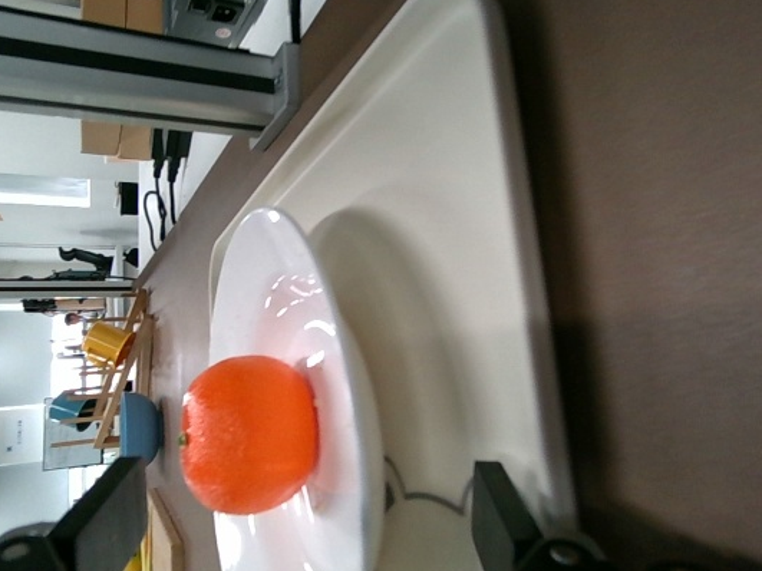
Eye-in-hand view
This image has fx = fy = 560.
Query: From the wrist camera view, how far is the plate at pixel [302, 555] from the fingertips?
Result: Approximately 142 millimeters.
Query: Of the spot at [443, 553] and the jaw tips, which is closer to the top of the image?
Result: The jaw tips.
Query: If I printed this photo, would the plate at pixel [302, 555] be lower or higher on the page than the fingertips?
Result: Lower.
